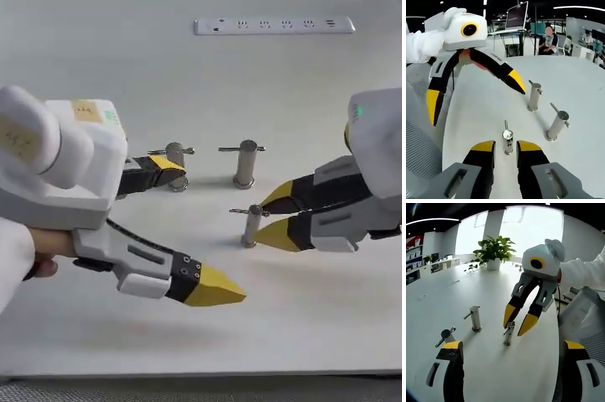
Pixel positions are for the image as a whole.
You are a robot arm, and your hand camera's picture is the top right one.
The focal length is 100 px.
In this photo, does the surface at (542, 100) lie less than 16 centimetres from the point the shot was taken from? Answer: No
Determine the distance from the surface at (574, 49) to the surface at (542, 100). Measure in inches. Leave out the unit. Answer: 132.1
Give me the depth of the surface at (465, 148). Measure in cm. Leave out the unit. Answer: 15.4
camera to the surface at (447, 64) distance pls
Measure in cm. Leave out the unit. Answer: 12.9
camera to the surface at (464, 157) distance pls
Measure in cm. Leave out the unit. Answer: 13.9
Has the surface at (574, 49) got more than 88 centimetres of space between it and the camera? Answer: Yes
